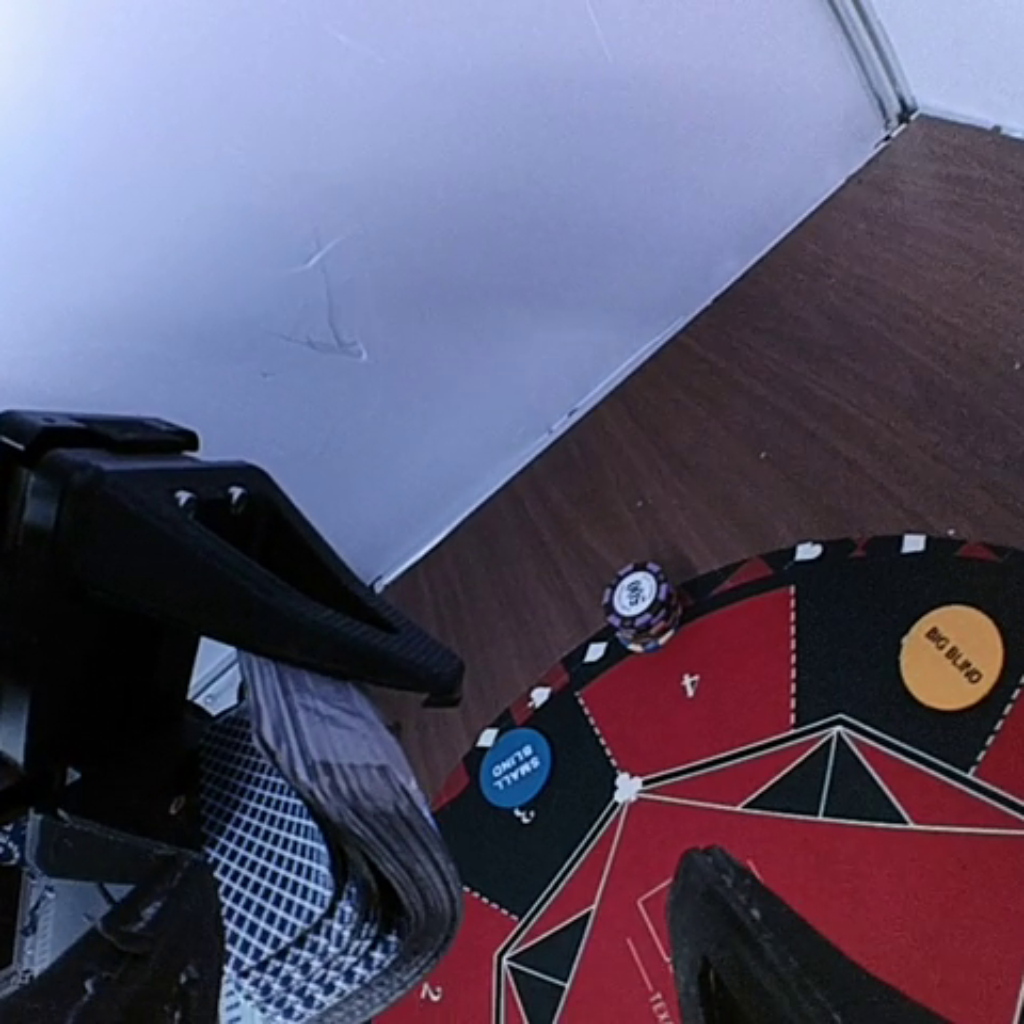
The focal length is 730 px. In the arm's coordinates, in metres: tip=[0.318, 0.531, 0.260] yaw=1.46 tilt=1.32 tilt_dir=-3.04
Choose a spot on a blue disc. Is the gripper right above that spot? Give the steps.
Blue disc: at (515, 773)
Going straight down, the gripper lands at: (444, 895)
Offset right in the picture ≈ -0.140 m, ignoring height (the point only appears right of the landing spot because of the viewpoint)
Offset up in the picture ≈ 0.154 m
Picture right, in the arm's axes = (cos(yaw), sin(yaw)) = (cos(1.46), sin(1.46)) = (0.111, 0.994)
Picture up, in the arm's axes = (-sin(yaw), cos(yaw)) = (-0.994, 0.111)
Move = offset right × picture right + offset up × picture up = -0.140 × (0.111, 0.994) + 0.154 × (-0.994, 0.111) = (-0.169, -0.122) m
Goal = tip + move = (0.318, 0.531) + (-0.169, -0.122) = (0.149, 0.409) m
Distance to move = √((-0.169)² + (-0.122)²) = 0.208 m
Lined up (within 0.02 m)? 0.208 ≥ 0.02, so no
